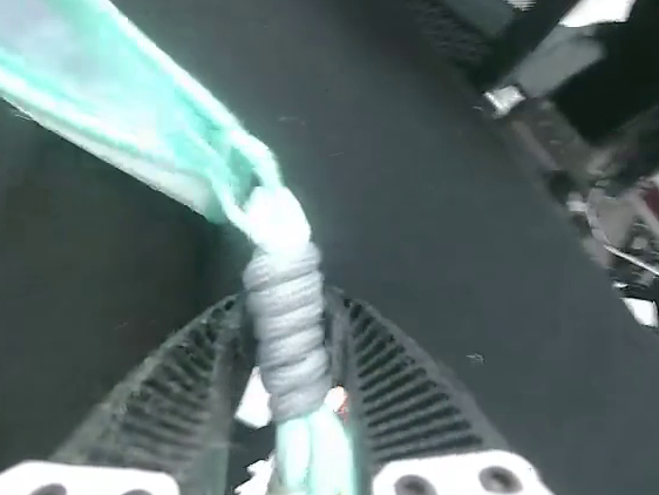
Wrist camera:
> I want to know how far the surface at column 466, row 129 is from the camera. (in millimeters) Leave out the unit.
466
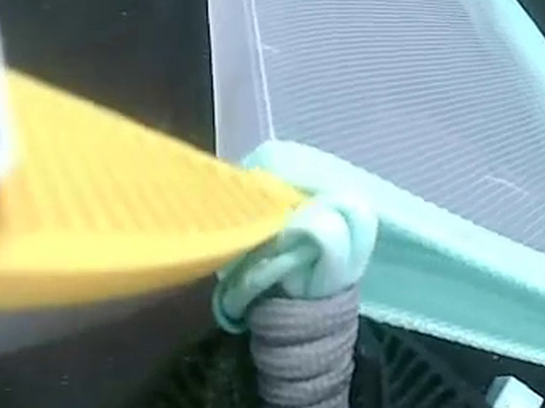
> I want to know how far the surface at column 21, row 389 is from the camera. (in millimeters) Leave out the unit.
253
